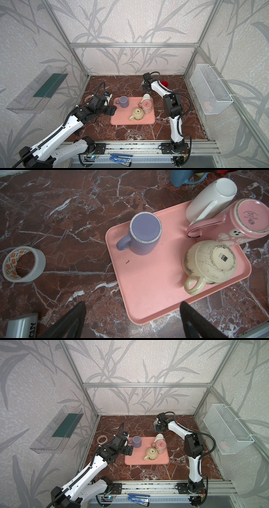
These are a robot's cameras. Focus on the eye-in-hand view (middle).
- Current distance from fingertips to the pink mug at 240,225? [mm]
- It measures 253 millimeters.
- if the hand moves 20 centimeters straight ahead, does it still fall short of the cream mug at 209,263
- no
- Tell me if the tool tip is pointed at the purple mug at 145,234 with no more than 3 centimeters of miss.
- no
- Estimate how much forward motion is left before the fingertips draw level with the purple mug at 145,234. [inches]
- Roughly 5.7 inches.
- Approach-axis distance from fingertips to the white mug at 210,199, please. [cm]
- The white mug at 210,199 is 20.1 centimeters ahead.
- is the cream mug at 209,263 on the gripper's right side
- yes
